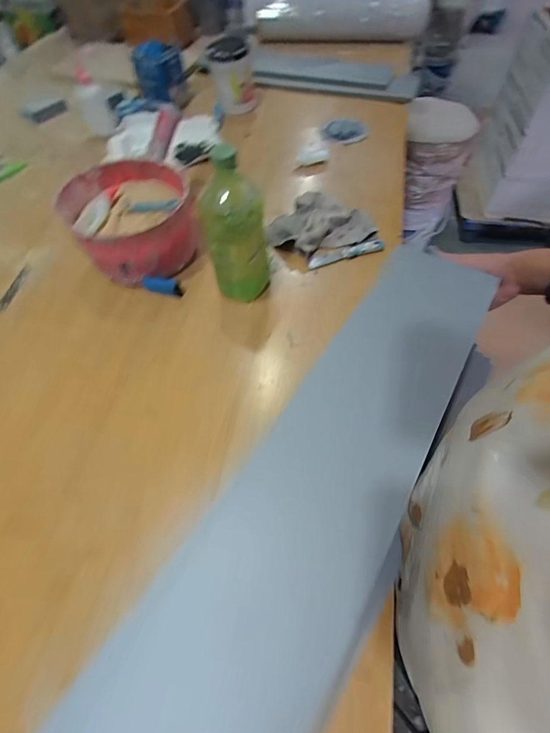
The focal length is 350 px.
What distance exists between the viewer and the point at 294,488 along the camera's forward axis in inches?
16.46

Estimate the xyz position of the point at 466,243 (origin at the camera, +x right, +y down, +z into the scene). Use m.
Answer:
(0.936, -0.596, 1.656)

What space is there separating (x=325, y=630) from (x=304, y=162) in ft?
2.571

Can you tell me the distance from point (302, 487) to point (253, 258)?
0.321 m

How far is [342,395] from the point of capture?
1.400 feet

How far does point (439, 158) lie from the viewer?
1110 millimetres

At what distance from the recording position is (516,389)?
0.712 feet

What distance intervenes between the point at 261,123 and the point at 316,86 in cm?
22.7

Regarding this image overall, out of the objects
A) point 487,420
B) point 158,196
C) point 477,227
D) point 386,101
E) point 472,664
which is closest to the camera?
point 472,664

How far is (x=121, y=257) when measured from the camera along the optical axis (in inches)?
20.75

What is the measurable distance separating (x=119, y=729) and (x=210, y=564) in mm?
133

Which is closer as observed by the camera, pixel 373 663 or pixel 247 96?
pixel 373 663

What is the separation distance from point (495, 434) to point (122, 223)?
23.55 inches

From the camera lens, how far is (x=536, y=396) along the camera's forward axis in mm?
206

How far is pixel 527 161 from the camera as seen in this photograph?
1.367 m

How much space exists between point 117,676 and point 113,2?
151.7 centimetres

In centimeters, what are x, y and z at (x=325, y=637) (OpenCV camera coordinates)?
(5.0, 26.0, 33.2)

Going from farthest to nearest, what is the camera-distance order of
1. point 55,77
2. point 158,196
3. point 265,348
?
1. point 55,77
2. point 158,196
3. point 265,348

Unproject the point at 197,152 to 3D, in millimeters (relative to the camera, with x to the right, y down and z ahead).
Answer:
(-171, -478, 794)

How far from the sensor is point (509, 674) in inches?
6.03

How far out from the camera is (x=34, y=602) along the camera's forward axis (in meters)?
0.368

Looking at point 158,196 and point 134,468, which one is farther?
point 158,196

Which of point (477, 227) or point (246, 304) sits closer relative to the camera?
point (246, 304)
